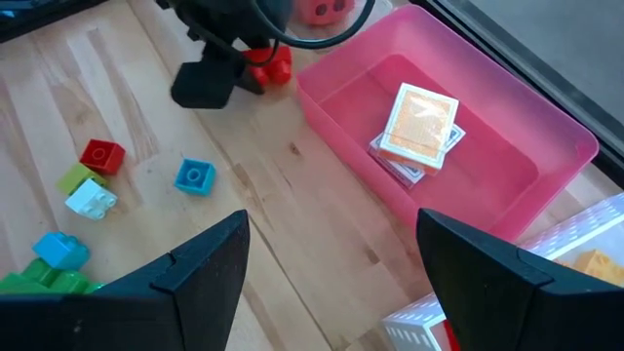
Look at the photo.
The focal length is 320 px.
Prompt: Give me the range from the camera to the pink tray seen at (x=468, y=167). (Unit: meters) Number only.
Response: 0.360

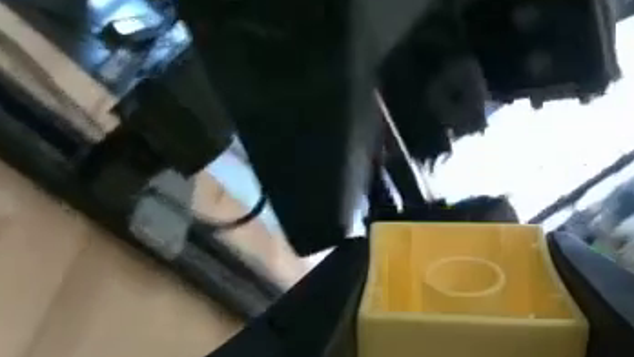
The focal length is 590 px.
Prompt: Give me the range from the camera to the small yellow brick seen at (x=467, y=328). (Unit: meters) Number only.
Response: 0.080

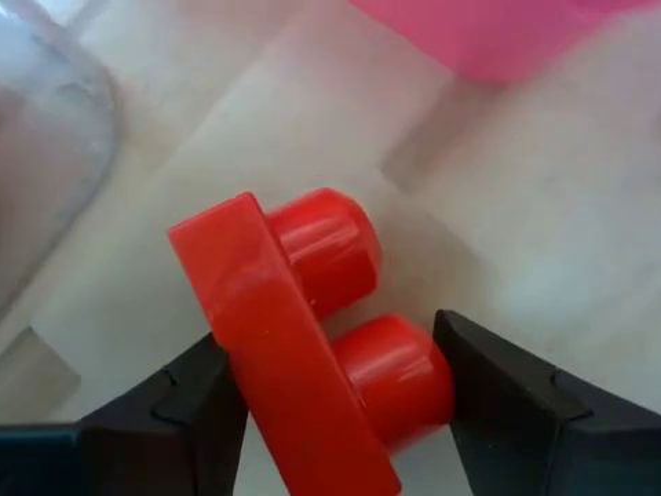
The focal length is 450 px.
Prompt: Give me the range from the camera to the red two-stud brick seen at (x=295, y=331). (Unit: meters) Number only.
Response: 0.082

